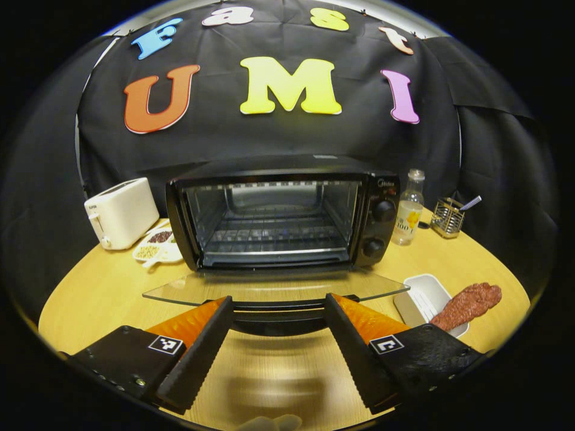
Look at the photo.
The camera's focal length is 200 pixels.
Say which is more distant from the camera: the spot at (329, 215) or the spot at (320, 318). -> spot at (329, 215)
How far off is the spot at (390, 139) from whoever took this picture? Give it in metres. -> 0.598
Compare the depth of the spot at (274, 91) and the spot at (379, 131); which is closer to the camera? -> spot at (274, 91)
Find the distance between the spot at (406, 100) and the camera. Give it in metres. -> 0.517
how far the spot at (329, 215) from the spot at (379, 131)
Give it in metres. -> 0.466
